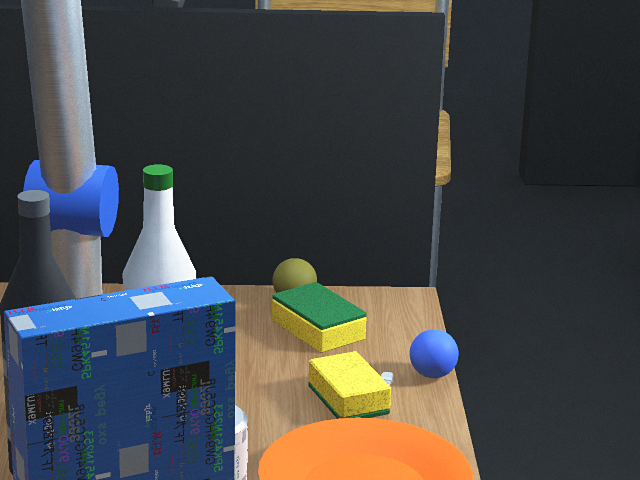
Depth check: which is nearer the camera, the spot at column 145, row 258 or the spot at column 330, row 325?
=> The spot at column 145, row 258
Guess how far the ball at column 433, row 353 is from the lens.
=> Roughly 1.81 m
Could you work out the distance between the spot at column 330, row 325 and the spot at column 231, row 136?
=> Roughly 0.38 m
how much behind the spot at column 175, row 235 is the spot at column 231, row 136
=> Roughly 0.53 m
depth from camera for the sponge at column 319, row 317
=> Roughly 1.90 m
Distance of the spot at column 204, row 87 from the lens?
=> Roughly 2.13 m
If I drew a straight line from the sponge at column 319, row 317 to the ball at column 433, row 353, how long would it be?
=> Roughly 0.16 m
